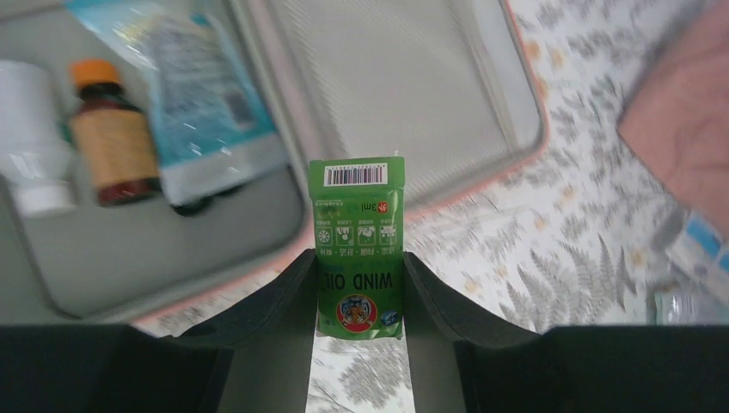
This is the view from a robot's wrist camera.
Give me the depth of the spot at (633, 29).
I'd say 360 mm.
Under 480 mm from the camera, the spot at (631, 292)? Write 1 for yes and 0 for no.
1
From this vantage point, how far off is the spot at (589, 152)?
The depth is 351 mm.
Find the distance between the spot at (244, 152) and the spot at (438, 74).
Looks like 161 mm.
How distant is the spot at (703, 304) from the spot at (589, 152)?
Around 183 mm.
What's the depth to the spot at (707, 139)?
Roughly 359 mm.
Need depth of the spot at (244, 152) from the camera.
It's 286 mm away.
